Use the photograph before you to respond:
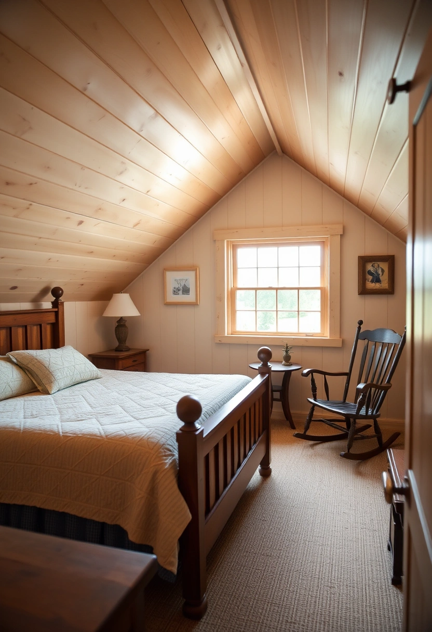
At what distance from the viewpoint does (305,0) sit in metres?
1.49

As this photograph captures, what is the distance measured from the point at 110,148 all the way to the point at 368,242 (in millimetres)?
2673

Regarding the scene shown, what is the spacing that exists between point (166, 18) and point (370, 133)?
45.5 inches

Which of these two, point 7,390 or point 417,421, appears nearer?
point 417,421

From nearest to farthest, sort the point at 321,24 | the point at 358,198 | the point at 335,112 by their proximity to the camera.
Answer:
the point at 321,24 < the point at 335,112 < the point at 358,198

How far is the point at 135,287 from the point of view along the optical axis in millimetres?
4973

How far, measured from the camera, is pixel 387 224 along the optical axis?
3.79 meters

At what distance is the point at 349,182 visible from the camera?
3465 millimetres

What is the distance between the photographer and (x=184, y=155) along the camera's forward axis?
3250 mm

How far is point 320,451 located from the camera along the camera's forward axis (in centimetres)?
354

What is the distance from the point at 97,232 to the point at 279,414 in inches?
105

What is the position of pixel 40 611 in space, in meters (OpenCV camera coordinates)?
(-0.32, 0.54, 0.76)

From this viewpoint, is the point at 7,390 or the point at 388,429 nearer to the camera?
the point at 7,390

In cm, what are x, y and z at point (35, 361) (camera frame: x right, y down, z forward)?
(-127, 32, 289)

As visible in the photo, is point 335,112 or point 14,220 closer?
point 335,112

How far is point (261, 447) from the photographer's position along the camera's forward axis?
303cm

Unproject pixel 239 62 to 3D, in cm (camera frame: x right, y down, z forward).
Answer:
(14, -156, 254)

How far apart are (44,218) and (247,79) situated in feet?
5.47

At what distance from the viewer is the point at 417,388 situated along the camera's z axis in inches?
38.6

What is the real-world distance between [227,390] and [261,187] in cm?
256

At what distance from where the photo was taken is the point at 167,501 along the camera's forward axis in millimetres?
1699

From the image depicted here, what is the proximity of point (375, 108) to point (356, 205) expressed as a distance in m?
2.33

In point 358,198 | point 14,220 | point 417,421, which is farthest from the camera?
point 358,198
